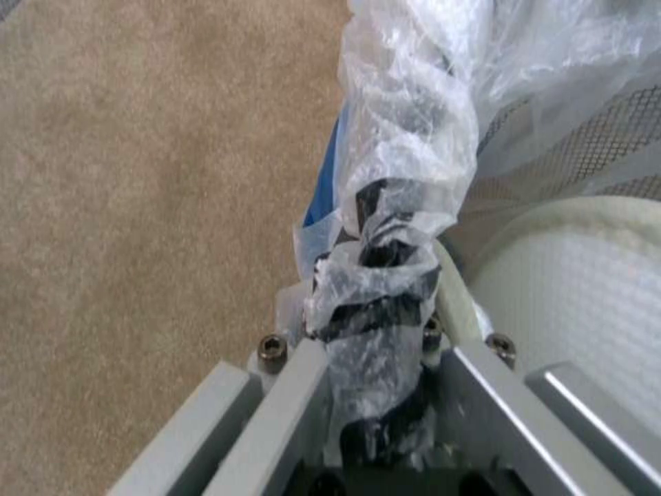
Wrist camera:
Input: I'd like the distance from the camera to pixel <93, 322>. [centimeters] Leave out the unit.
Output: 32.3
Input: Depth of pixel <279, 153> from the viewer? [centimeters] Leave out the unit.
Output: 44.5
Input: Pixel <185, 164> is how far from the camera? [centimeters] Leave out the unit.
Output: 40.3
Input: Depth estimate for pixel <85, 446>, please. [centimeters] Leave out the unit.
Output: 29.0
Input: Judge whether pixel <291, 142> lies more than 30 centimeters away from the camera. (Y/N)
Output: Y.
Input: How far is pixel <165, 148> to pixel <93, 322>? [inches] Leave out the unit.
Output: 6.6
